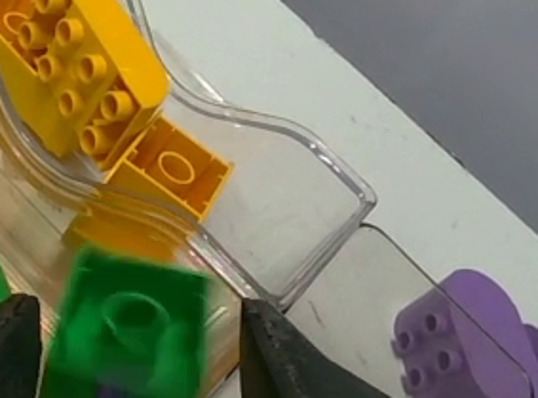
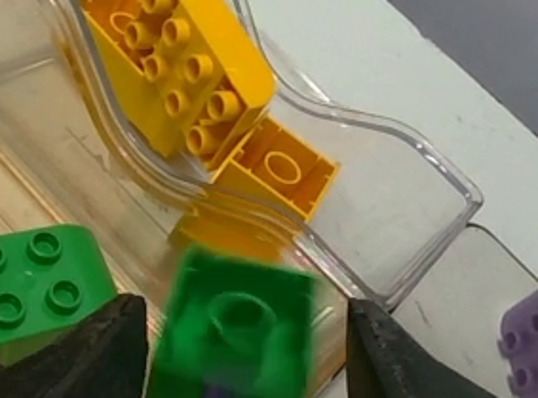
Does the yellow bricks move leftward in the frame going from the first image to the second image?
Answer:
no
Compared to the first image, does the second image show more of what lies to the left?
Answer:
yes
